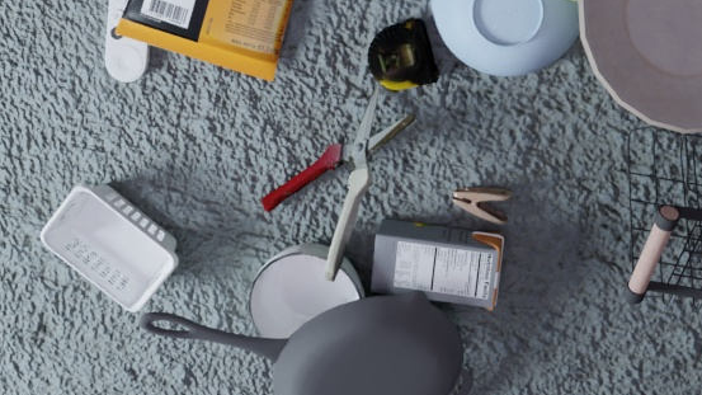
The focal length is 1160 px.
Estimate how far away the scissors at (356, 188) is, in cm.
112.7
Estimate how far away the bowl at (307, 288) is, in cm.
117.1
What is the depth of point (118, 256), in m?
1.167
